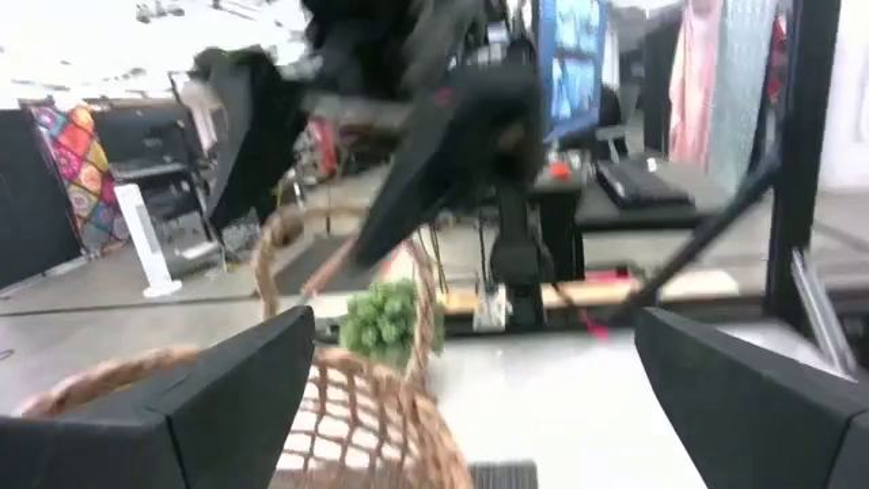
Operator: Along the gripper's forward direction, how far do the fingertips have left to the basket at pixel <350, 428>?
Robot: The basket at pixel <350, 428>: 195 millimetres.
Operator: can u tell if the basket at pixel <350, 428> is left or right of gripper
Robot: The basket at pixel <350, 428>? left.
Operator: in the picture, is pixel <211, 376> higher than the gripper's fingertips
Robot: No.
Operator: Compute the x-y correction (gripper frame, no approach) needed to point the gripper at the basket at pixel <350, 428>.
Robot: You'd move 83 millimetres to the left and 209 millimetres down.
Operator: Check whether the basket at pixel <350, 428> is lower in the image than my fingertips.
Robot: Yes.
